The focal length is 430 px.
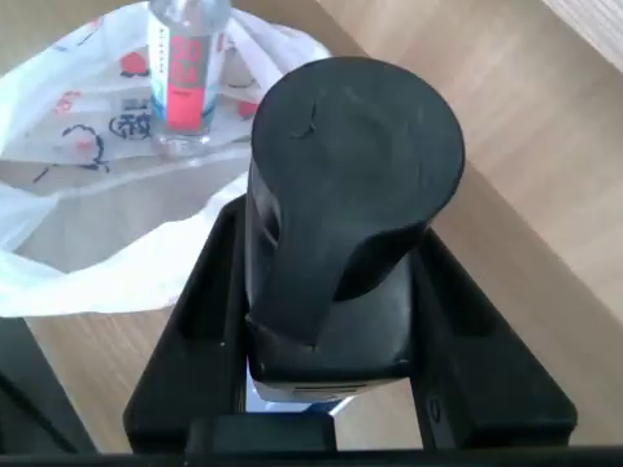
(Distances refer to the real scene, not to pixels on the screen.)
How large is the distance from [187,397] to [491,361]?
0.05 metres

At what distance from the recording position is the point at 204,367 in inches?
2.88

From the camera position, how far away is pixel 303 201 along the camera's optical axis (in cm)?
6.3

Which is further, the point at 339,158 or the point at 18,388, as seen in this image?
the point at 18,388

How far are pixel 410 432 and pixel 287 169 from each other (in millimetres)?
357

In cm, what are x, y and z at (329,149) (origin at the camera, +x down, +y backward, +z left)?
(-1.3, -6.6, -0.2)

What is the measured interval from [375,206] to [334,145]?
1.2 cm

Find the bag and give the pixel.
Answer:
[35, 206]

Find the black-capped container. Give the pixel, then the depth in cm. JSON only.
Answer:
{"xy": [348, 195], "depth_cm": 6.4}

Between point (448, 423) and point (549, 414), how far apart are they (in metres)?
0.02

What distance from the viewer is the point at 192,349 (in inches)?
2.98

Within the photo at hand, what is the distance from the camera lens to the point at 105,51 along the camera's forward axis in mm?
329

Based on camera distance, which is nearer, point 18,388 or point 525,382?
point 525,382

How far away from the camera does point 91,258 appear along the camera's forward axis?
0.35m

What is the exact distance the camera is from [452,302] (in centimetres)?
8.9

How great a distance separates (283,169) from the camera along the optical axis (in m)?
0.06

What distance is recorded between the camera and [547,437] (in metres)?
0.07

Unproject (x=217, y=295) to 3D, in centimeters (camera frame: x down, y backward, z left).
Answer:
(1.3, -8.8, 2.0)

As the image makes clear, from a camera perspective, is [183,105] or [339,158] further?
[183,105]
